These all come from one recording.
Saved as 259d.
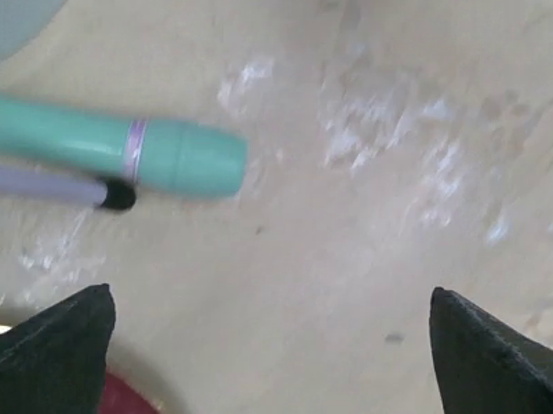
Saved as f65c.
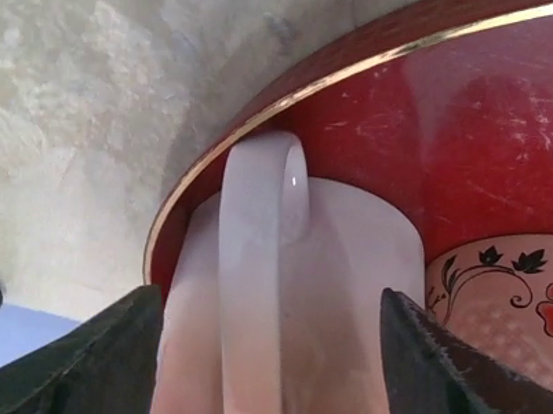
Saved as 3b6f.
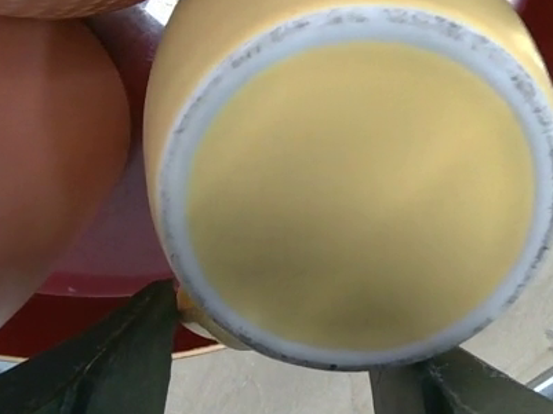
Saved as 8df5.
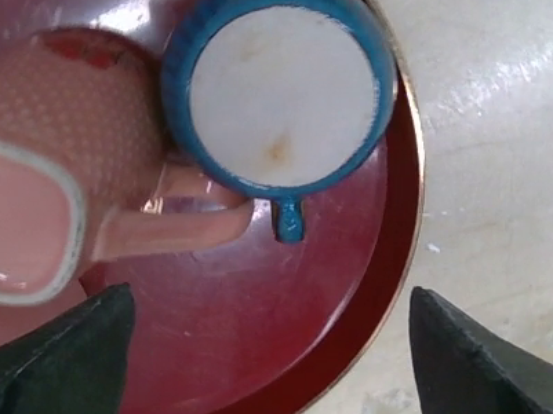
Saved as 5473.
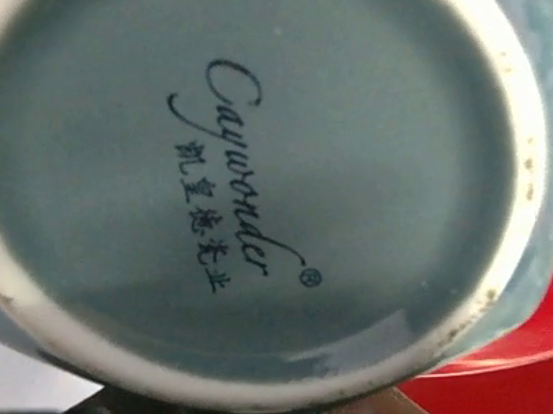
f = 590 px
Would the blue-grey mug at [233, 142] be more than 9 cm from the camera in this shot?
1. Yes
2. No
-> 2
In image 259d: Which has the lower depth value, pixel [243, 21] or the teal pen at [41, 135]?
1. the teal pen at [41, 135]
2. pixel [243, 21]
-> 1
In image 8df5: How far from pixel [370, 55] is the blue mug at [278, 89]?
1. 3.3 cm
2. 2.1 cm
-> 1
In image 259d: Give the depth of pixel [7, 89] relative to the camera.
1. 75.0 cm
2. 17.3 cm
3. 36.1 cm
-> 3
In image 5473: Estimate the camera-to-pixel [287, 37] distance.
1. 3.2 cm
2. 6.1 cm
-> 2
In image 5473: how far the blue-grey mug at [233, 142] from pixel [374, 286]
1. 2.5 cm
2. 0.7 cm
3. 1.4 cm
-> 1
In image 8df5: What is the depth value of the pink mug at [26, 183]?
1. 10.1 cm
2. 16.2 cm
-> 2
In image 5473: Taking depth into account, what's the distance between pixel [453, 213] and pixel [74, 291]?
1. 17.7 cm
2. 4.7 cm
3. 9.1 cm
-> 2
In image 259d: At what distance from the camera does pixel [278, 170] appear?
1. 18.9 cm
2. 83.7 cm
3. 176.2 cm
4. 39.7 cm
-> 4
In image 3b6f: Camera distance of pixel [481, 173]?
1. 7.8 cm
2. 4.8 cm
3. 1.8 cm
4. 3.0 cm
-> 1
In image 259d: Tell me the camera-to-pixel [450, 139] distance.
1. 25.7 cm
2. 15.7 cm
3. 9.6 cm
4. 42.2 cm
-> 4
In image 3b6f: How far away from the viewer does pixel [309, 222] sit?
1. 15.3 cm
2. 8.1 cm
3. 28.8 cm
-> 2
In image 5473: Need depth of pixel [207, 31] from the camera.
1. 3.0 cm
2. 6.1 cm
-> 2
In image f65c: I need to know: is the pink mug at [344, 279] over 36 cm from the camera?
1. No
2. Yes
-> 1
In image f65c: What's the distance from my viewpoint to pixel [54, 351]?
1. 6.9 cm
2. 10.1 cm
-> 2
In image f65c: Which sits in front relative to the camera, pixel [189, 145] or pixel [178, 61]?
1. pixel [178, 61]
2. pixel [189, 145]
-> 1
